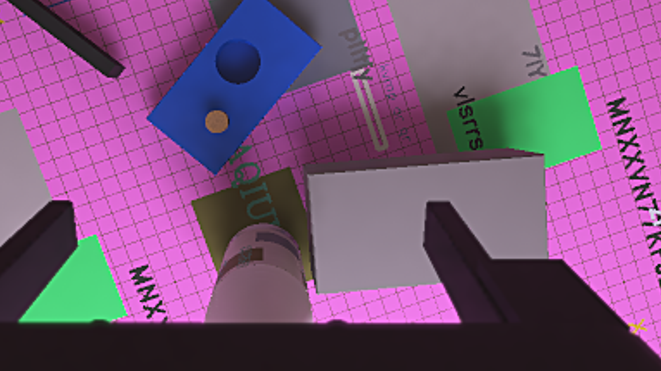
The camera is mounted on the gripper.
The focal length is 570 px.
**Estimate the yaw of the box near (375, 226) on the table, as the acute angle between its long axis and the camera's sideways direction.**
about 4°

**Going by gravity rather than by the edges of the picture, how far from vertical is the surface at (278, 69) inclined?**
about 90°

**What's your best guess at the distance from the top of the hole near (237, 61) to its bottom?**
about 1.6 cm

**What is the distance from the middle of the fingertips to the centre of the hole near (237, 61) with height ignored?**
about 5.9 cm

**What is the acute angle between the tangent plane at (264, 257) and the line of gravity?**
about 0°

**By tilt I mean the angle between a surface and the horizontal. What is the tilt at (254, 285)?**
about 70°

